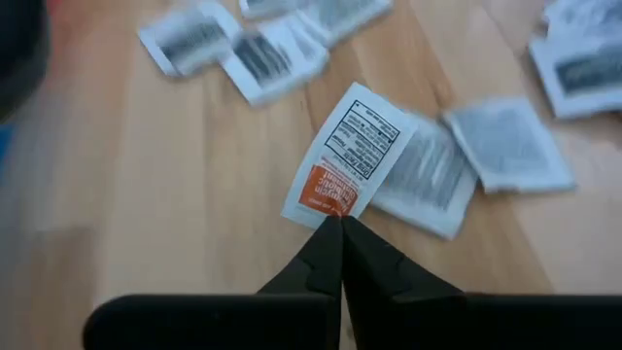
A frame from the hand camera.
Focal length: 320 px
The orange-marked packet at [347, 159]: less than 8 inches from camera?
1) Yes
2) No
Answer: 1
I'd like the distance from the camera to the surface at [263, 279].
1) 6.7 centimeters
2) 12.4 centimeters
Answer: 2
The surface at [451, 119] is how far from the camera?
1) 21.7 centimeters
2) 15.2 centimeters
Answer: 2
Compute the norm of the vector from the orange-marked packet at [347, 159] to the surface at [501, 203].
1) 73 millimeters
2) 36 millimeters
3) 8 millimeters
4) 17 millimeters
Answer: 1
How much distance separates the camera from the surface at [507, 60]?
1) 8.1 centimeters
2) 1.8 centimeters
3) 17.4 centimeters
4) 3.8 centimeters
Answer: 3
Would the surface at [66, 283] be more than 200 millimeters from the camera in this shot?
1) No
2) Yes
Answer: 1
